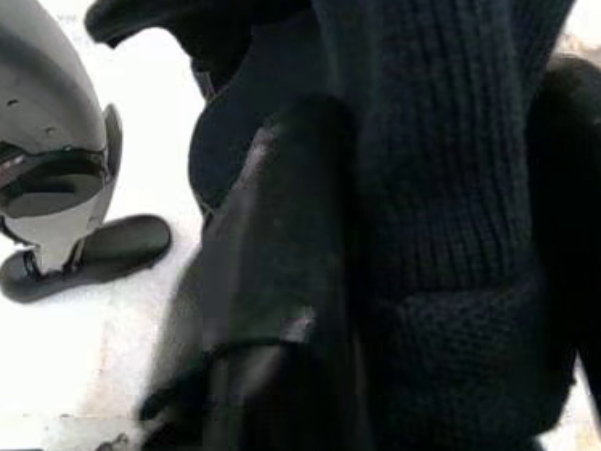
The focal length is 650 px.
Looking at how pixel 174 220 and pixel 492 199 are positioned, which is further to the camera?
pixel 174 220

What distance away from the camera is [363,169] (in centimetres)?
6.6

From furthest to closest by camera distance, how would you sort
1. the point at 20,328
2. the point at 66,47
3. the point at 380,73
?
the point at 20,328
the point at 66,47
the point at 380,73

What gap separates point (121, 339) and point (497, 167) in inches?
28.57

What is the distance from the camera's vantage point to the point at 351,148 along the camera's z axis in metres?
0.07

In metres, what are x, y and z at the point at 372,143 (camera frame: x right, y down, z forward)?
(0.007, -0.008, 0.065)

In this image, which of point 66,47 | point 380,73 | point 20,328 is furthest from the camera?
point 20,328

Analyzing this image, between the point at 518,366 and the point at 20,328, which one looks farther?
the point at 20,328

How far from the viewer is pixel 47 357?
0.73 metres

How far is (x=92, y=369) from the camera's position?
0.73 m

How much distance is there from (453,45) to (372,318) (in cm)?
2.8

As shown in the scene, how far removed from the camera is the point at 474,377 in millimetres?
65

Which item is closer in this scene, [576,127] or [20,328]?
[576,127]

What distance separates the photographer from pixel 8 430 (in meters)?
0.71

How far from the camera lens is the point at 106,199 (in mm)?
503

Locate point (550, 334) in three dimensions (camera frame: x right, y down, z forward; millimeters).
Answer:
(26, 11, 66)

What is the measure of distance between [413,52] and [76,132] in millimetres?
393

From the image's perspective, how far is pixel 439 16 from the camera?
0.06 metres

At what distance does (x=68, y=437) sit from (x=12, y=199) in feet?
1.17

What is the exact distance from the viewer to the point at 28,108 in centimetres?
37.0

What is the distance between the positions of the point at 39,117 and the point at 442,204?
14.34 inches

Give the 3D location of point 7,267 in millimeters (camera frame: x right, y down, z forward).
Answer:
(-296, 40, 712)
